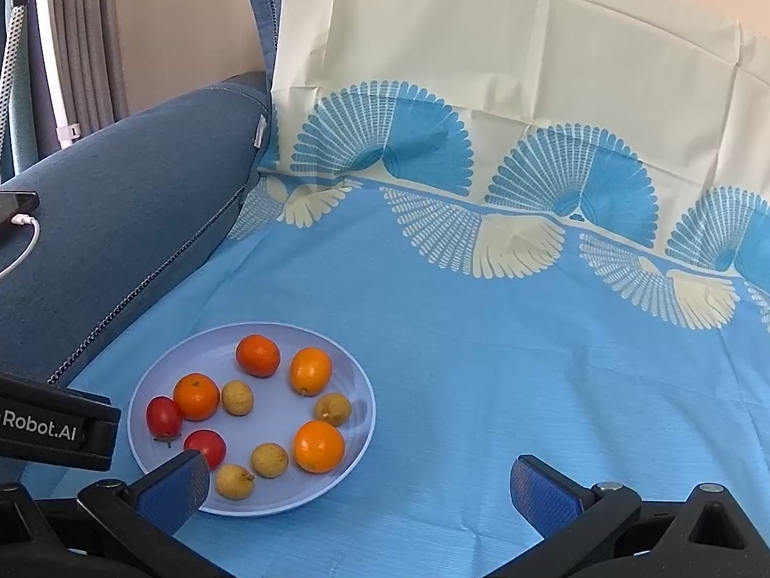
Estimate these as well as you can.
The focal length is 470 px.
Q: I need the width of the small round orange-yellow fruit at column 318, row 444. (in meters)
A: 0.034 meters
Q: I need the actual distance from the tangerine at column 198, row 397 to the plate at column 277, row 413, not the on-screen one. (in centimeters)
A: 6.3 centimeters
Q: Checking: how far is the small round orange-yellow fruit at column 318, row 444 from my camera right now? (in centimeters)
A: 30.4 centimeters
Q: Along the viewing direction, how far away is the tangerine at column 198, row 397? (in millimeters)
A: 330 millimeters
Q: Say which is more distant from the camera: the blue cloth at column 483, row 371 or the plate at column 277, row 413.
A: the blue cloth
